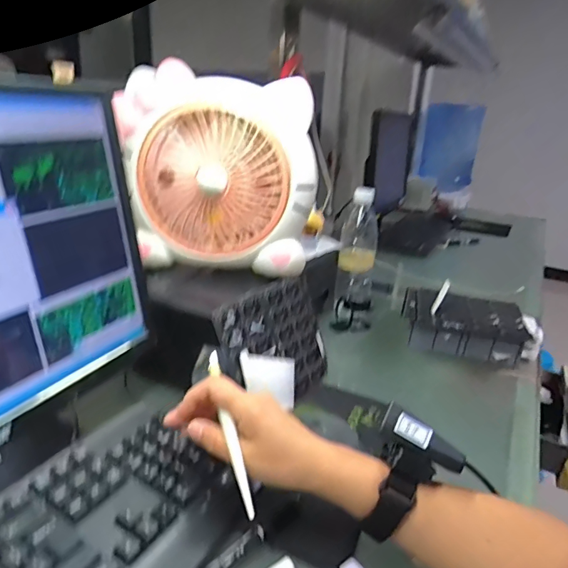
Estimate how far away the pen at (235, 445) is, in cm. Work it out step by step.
Edge pixels: (210, 354), (252, 521)
Actual size across the line of sight ≈ 14.4 cm
Apparent size = √((252 - 210)² + (521 - 354)²) = 172 px
Focal length ≈ 450 px
Depth = focal length · actual size / apparent size = 450 · 14.4 / 172 = 37.7 cm
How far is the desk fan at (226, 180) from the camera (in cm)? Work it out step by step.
Edge pixels: (170, 57), (170, 264)
Actual size across the line of sight ≈ 27.6 cm
Apparent size = 264 - 57 = 207 px
Depth = focal length · actual size / apparent size = 450 · 27.6 / 207 = 60.0 cm
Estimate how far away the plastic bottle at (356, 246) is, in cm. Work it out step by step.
Edge pixels: (362, 186), (351, 305)
Actual size across the line of sight ≈ 20.8 cm
Apparent size = √((362 - 351)² + (305 - 186)²) = 120 px
Depth = focal length · actual size / apparent size = 450 · 20.8 / 120 = 78.0 cm
